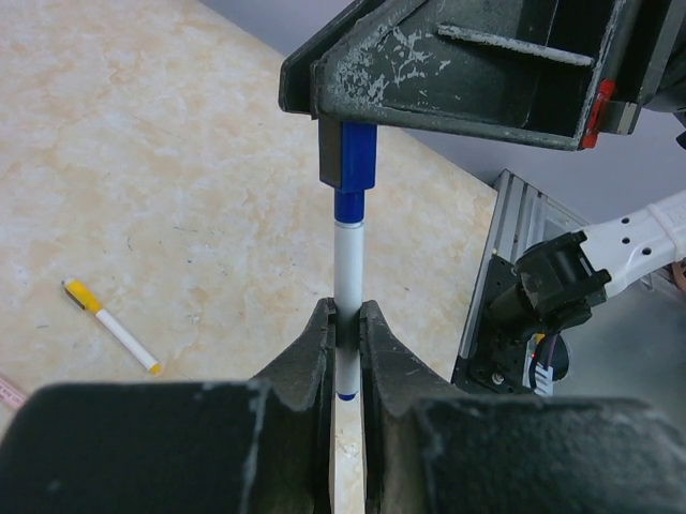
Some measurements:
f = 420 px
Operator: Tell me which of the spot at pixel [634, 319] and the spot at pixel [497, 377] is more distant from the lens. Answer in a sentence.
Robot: The spot at pixel [634, 319] is deeper.
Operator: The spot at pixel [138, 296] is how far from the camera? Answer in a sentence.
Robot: The camera is 38.3 centimeters from the spot at pixel [138, 296].
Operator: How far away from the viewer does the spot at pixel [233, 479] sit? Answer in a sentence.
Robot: The depth is 3.0 centimeters.
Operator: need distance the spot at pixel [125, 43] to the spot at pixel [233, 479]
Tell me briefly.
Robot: 66.3 centimeters
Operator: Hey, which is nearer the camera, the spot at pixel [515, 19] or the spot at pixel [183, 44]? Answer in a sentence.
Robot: The spot at pixel [515, 19] is nearer.
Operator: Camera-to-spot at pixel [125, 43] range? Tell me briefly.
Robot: Roughly 54.8 centimeters from the viewpoint.
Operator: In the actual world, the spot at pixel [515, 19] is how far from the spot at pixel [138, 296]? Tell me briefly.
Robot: Approximately 37.5 centimeters.
